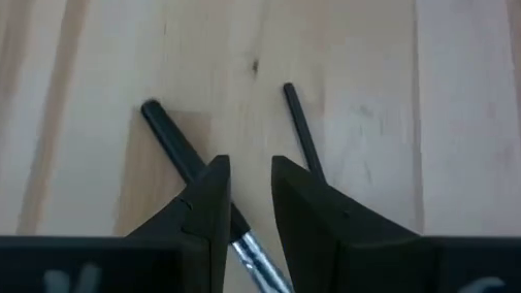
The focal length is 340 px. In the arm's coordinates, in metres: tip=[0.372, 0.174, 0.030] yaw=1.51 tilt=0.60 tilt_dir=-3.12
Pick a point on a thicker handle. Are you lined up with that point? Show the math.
Thicker handle: pixel (188, 158)
Spot straight below the gripper: (247, 171)
Error right in the image ≈ -0.025 m
Error up in the image ≈ 0.004 m
Image right, in the arm's axes = (cos(yaw), sin(yaw)) = (cos(1.51), sin(1.51)) = (0.061, 0.998)
Image up, in the arm's axes = (-sin(yaw), cos(yaw)) = (-0.998, 0.061)
Move = error right × image right + error up × image up = -0.025 × (0.061, 0.998) + 0.004 × (-0.998, 0.061) = (-0.006, -0.025) m
Goal = tip + move = (0.372, 0.174) + (-0.006, -0.025) = (0.366, 0.149) m
Length of the move = √((-0.006)² + (-0.025)²) = 0.026 m
Lined up (within 0.02 m)? 0.026 ≥ 0.02, so no
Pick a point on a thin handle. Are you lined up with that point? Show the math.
Thin handle: pixel (302, 139)
Spot straight below the gripper: (247, 171)
Error right in the image ≈ 0.024 m
Error up in the image ≈ 0.013 m
Image right, in the arm's axes = (cos(yaw), sin(yaw)) = (cos(1.51), sin(1.51)) = (0.061, 0.998)
Image up, in the arm's axes = (-sin(yaw), cos(yaw)) = (-0.998, 0.061)
Move = error right × image right + error up × image up = 0.024 × (0.061, 0.998) + 0.013 × (-0.998, 0.061) = (-0.012, 0.025) m
Goal = tip + move = (0.372, 0.174) + (-0.012, 0.025) = (0.360, 0.199) m
Length of the move = √((-0.012)² + 0.025²) = 0.028 m
Lined up (within 0.02 m)? 0.028 ≥ 0.02, so no
